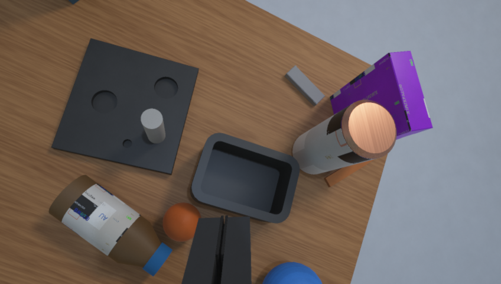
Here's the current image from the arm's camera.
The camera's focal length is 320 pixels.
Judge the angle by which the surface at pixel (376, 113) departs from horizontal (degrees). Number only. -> 0
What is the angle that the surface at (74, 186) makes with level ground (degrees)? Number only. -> 29
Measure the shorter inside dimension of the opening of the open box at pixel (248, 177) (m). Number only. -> 0.055
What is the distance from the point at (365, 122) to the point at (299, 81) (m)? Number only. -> 0.153
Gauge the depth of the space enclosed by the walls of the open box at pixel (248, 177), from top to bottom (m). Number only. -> 0.044
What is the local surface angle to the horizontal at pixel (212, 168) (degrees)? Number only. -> 0
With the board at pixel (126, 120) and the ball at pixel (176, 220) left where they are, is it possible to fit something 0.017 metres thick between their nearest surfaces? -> Yes.
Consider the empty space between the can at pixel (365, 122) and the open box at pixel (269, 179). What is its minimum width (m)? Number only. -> 0.016
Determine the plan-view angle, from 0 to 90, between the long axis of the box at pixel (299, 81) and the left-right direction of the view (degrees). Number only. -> 44
